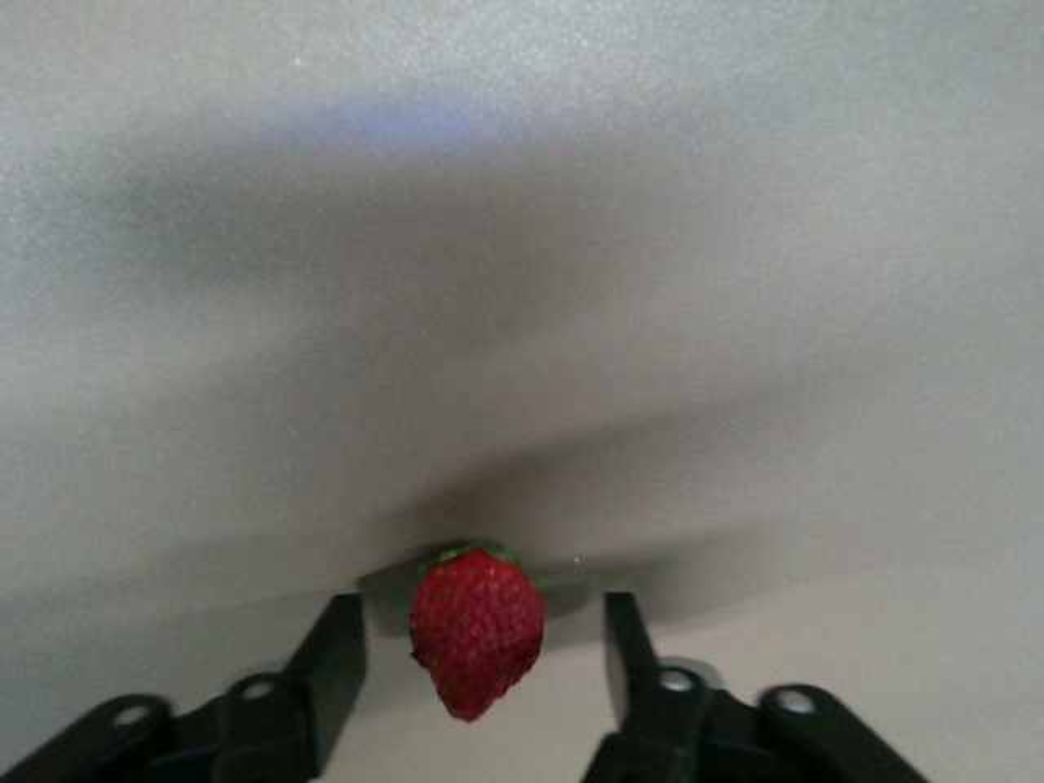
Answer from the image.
the strawberry measured width (meters):
0.029
the strawberry observed depth (meters):
0.137
